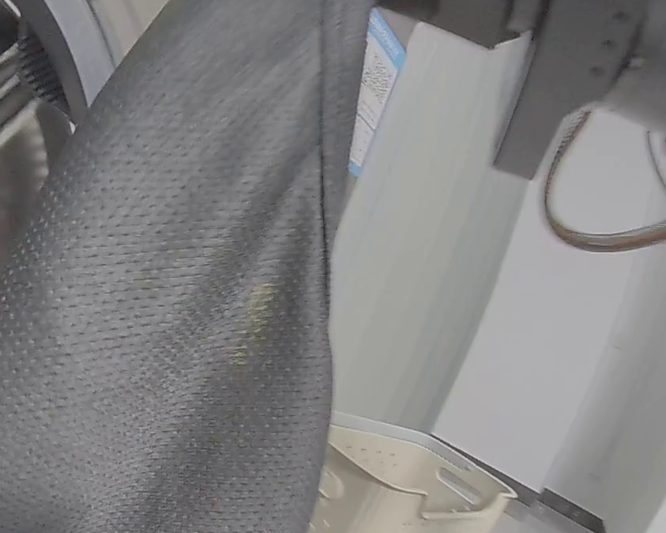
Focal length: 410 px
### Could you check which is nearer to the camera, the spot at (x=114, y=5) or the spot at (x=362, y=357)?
The spot at (x=114, y=5).

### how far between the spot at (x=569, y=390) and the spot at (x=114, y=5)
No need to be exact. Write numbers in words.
Two hundred thirty-nine centimetres.

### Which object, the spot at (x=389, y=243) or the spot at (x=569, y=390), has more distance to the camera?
The spot at (x=569, y=390).

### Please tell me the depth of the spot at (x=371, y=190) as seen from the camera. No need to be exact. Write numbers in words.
One hundred twenty-five centimetres.

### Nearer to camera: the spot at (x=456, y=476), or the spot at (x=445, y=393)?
The spot at (x=456, y=476).

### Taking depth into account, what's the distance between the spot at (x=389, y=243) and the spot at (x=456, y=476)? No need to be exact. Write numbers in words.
Eighty-three centimetres.

